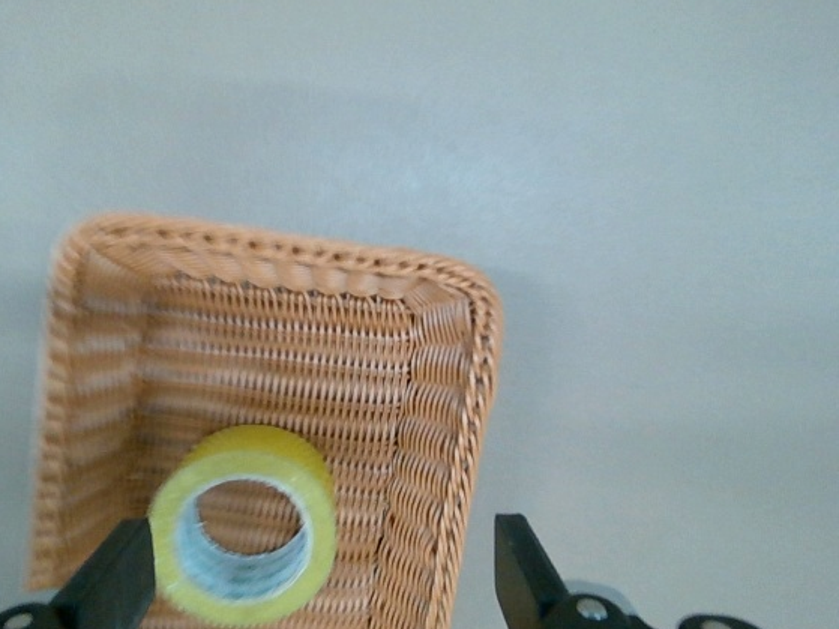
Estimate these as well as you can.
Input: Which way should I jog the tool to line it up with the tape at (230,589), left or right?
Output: left
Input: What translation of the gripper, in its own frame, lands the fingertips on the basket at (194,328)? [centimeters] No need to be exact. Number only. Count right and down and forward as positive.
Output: -9, -3, 20
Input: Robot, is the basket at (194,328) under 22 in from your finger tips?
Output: yes
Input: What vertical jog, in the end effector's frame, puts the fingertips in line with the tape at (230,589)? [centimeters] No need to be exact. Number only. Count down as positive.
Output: 13
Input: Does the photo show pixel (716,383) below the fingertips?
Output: no
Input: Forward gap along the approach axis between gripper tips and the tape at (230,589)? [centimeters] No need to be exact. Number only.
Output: 17
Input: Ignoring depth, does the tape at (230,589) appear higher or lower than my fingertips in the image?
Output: lower
